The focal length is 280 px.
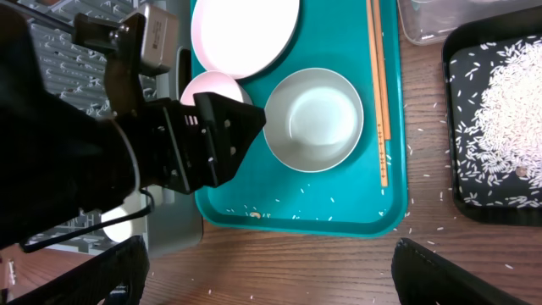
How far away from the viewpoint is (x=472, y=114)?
11.08 inches

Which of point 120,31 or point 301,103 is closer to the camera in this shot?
point 120,31

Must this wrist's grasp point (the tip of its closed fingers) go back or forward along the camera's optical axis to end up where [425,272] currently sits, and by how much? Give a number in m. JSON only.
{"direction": "back", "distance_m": 0.019}

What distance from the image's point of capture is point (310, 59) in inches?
14.41

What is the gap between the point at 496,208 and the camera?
0.271m

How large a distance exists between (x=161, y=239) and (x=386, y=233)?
291 mm

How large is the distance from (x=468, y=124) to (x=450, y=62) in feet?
0.226

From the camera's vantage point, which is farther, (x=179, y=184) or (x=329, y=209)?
(x=329, y=209)

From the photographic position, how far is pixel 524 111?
261 millimetres

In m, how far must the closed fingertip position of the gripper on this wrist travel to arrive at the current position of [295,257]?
0.302

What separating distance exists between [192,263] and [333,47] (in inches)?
15.76

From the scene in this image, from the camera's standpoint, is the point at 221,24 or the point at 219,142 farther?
the point at 221,24

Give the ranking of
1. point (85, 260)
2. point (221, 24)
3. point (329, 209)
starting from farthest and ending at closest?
point (85, 260), point (221, 24), point (329, 209)

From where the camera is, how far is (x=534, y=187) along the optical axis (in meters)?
0.258

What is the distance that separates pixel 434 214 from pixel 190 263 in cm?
37.3

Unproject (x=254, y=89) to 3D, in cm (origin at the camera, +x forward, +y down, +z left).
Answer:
(40.5, -9.1, 2.1)

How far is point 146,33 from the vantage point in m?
0.186

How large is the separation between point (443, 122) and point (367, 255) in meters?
0.175

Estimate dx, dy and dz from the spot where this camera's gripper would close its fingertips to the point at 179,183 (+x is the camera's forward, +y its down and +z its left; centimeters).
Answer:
(10.3, -1.2, 6.4)

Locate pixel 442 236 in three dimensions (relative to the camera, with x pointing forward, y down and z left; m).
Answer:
(0.295, 0.093, -0.188)

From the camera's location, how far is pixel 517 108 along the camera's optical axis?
264mm

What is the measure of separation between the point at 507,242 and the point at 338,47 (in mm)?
279

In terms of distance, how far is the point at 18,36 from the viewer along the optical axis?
0.354 feet

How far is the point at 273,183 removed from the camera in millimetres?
387

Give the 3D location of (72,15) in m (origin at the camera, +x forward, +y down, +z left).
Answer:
(0.569, -0.284, 0.410)

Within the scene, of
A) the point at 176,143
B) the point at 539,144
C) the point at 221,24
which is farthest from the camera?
the point at 221,24

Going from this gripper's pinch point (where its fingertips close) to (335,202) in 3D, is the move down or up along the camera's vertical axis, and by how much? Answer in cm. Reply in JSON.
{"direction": "down", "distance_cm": 3.0}
